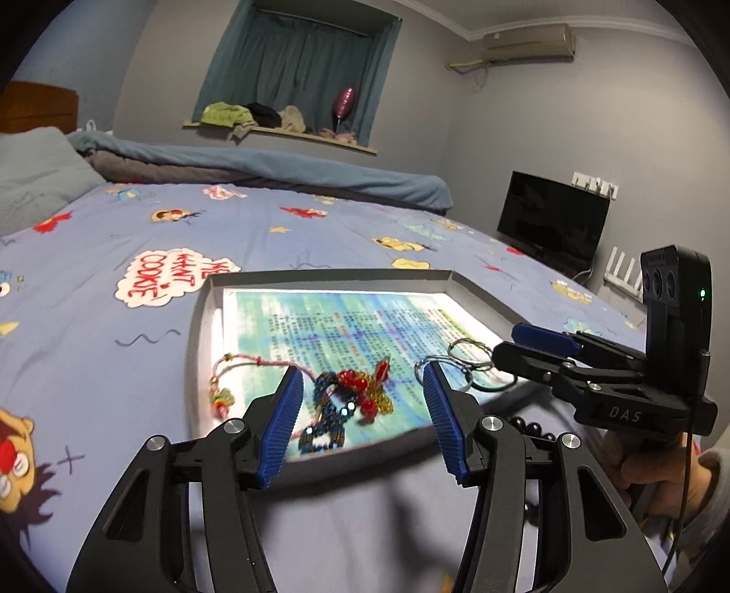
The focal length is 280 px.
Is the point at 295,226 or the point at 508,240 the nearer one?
the point at 295,226

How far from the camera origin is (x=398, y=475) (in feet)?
0.433

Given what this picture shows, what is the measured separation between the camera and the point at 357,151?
214.8 centimetres

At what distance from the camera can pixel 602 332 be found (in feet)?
1.261

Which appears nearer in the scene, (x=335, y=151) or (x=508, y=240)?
(x=508, y=240)

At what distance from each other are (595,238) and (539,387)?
141.3 cm

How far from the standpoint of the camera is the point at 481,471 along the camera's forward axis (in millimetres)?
62

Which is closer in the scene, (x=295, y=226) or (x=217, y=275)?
(x=217, y=275)

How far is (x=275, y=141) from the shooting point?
1.870 m

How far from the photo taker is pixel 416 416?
0.177 meters

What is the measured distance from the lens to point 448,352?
252 millimetres

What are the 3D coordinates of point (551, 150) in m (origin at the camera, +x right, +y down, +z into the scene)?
(1.267, -1.030, 1.398)

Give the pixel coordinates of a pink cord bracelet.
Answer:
(256,365)

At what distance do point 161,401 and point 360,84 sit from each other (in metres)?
2.968

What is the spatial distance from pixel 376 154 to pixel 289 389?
2.494m

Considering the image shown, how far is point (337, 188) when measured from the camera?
1.087m

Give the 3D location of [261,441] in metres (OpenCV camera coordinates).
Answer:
(-0.031, 0.042, 0.072)

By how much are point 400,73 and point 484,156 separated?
3.507ft
